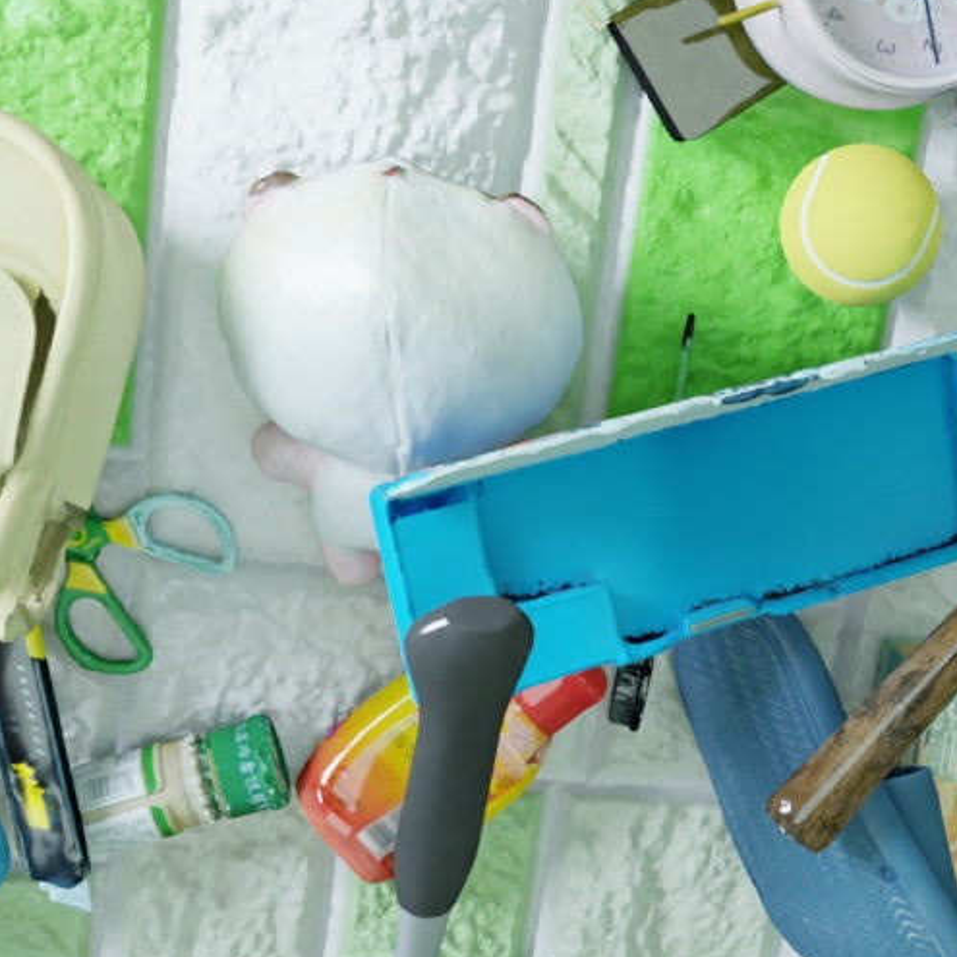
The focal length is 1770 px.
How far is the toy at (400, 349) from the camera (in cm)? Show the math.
Edge pixels: (362, 164), (362, 585)
Actual size ≈ 16.3 cm
Apparent size = 585 - 164 = 421 px
Distance from the camera = focal length * actual size / apparent size = 1770 * 16.3 / 421 = 68.5 cm
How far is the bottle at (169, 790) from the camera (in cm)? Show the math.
Edge pixels: (80, 817), (286, 759)
Actual size ≈ 8.9 cm
Apparent size = sqrt((286 - 80)^2 + (817 - 759)^2) = 214 px
Distance from the camera = focal length * actual size / apparent size = 1770 * 8.9 / 214 = 73.6 cm
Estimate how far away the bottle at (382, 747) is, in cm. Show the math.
Edge pixels: (348, 867), (602, 668)
Actual size ≈ 13.7 cm
Apparent size = sqrt((602 - 348)^2 + (867 - 668)^2) = 323 px
Distance from the camera = focal length * actual size / apparent size = 1770 * 13.7 / 323 = 75.1 cm
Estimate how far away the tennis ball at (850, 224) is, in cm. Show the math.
Edge pixels: (778, 224), (941, 224)
Actual size ≈ 6.6 cm
Apparent size = 941 - 778 = 163 px
Distance from the camera = focal length * actual size / apparent size = 1770 * 6.6 / 163 = 71.7 cm
